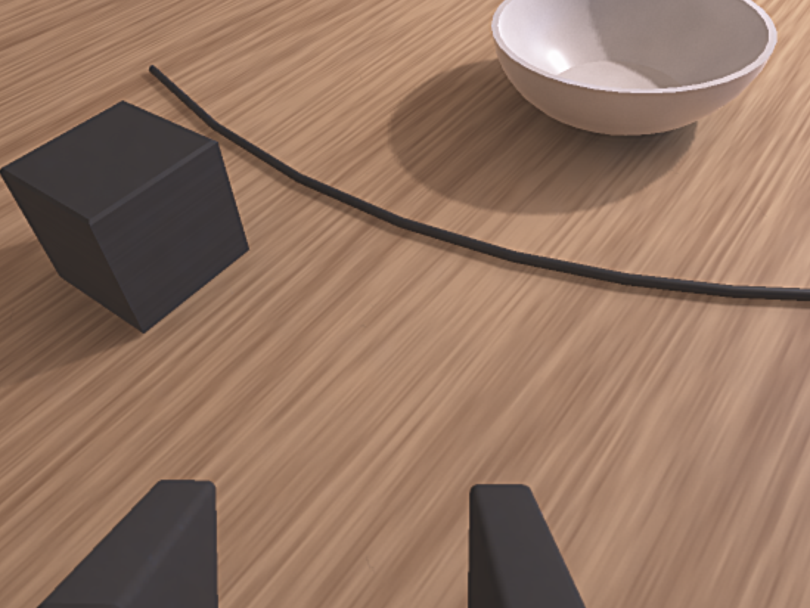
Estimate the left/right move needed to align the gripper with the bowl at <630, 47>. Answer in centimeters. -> right by 12.4
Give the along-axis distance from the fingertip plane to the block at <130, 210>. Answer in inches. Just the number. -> 4.3
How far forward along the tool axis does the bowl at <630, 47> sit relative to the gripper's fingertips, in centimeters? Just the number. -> 25.4
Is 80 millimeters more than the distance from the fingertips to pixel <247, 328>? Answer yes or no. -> No
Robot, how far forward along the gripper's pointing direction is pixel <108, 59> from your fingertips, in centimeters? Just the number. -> 29.9
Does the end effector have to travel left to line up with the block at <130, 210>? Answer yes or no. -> Yes
